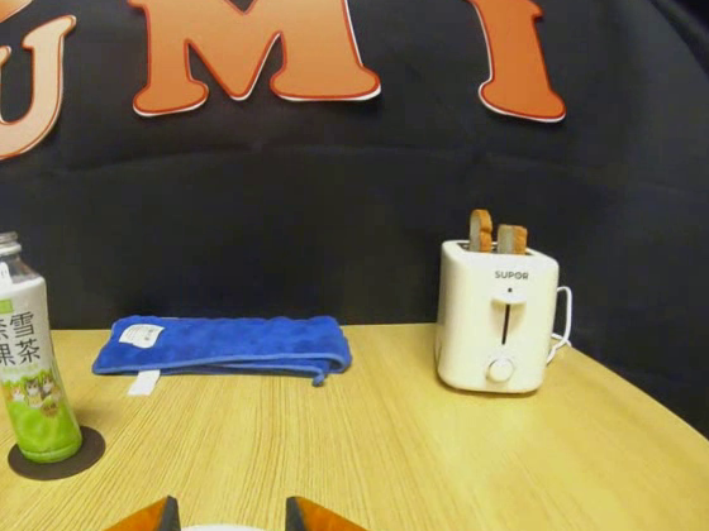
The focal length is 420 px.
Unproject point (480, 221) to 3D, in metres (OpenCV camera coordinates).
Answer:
(0.162, -0.065, 0.499)

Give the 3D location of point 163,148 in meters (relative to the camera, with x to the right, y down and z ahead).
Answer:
(-0.269, -0.210, 0.543)

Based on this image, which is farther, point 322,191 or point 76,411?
point 322,191

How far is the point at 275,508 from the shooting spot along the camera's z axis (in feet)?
0.705

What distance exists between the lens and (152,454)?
25.9 centimetres

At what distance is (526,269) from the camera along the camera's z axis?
15.55 inches

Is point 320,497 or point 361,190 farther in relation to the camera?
point 361,190

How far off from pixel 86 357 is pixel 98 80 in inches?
19.51

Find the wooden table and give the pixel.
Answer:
(552, 493)

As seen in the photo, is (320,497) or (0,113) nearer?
(320,497)

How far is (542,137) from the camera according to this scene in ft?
1.962

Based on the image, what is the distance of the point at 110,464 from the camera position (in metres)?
0.232

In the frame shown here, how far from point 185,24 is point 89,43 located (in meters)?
0.161

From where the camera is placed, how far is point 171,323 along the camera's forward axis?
0.541 meters

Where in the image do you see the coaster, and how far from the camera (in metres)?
(90, 455), 0.237 metres

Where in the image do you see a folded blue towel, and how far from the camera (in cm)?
[223,345], 47.8 cm

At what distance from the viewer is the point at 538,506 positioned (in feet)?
0.727

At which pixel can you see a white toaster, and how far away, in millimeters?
[499,316], 405 millimeters

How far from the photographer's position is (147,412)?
0.328m

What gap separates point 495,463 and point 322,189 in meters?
0.460

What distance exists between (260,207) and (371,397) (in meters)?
0.347
